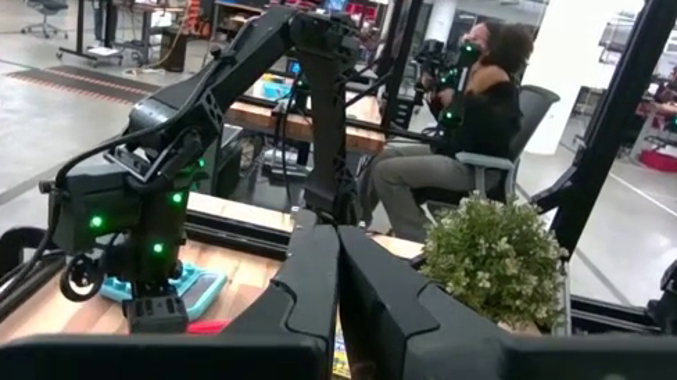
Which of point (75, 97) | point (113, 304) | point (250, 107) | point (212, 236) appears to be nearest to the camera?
point (113, 304)

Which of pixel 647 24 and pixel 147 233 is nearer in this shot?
pixel 147 233

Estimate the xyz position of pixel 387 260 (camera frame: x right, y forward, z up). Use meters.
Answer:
(0.009, 0.085, -0.013)

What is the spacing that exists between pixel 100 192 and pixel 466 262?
43.7 centimetres

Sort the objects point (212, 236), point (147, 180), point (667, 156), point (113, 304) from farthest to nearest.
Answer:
point (667, 156), point (212, 236), point (113, 304), point (147, 180)

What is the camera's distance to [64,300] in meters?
0.554

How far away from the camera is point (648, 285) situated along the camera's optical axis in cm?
313.3

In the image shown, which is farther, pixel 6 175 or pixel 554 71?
pixel 554 71

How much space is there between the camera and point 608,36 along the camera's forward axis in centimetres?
476.5

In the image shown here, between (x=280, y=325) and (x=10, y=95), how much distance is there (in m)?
4.976

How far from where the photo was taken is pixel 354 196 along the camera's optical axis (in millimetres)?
744

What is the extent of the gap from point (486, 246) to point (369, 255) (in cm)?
53.2

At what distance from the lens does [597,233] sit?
3.834 m

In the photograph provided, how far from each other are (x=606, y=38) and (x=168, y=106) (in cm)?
544.0

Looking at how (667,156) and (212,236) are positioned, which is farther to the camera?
(667,156)

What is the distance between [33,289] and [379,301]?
2.082 feet

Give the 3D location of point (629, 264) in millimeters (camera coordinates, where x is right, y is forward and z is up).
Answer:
(2078, 3405, -530)

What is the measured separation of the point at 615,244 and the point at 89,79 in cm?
539.5

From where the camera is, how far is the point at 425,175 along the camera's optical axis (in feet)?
6.306

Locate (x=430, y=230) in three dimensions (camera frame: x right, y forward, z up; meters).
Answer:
(0.128, 0.651, -0.057)

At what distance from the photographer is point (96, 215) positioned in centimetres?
39.4

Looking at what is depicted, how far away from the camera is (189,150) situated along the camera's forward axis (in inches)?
17.13

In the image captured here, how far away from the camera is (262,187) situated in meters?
2.879
